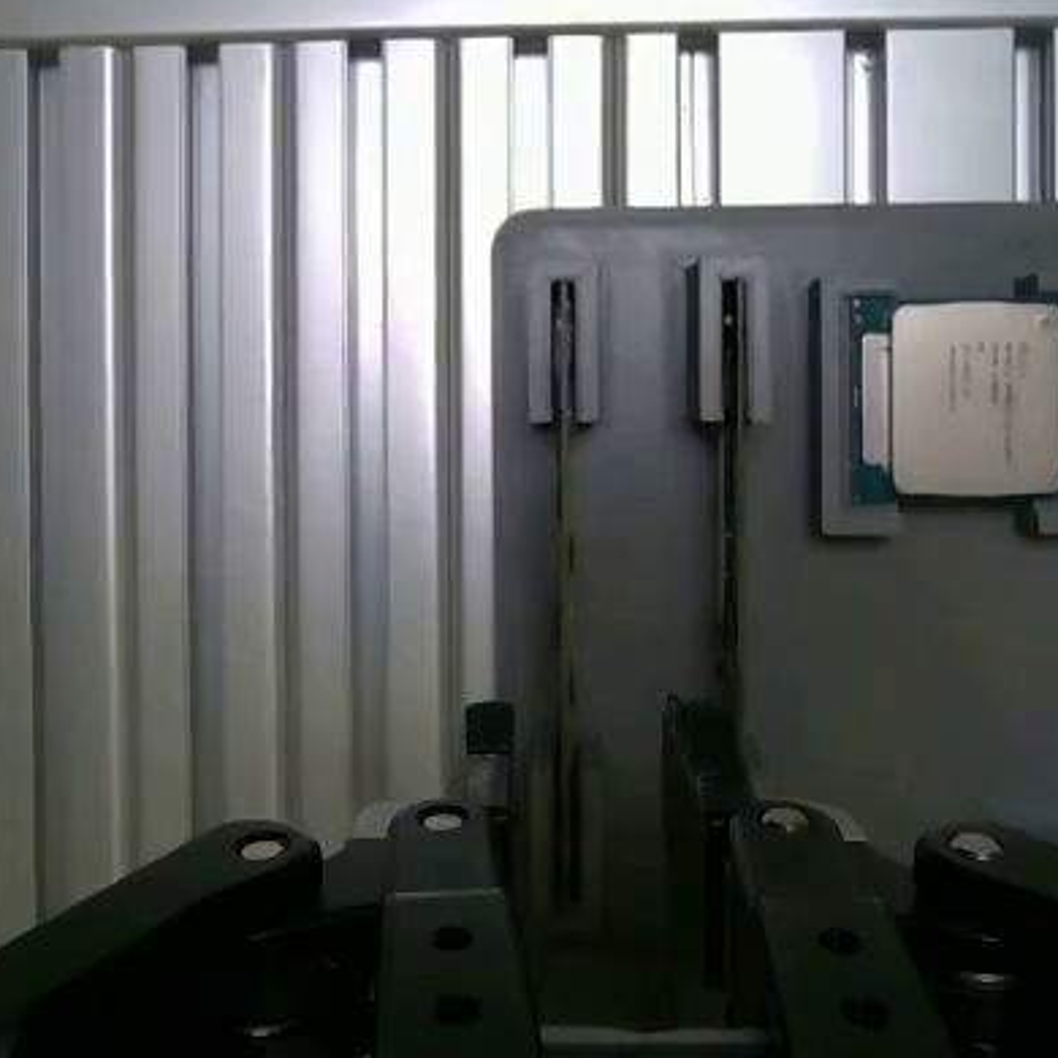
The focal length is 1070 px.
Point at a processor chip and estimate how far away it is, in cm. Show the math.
Location: (983, 408)
Endpoints: (982, 302), (982, 497)
Span in the image = 497 - 302 = 195 px
Actual span ≈ 4.2 cm
Depth = focal length * actual span / span in the image = 1070 * 4.2 / 195 = 23.0 cm
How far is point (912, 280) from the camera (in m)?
0.243
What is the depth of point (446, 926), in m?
0.086
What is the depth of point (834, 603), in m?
0.244
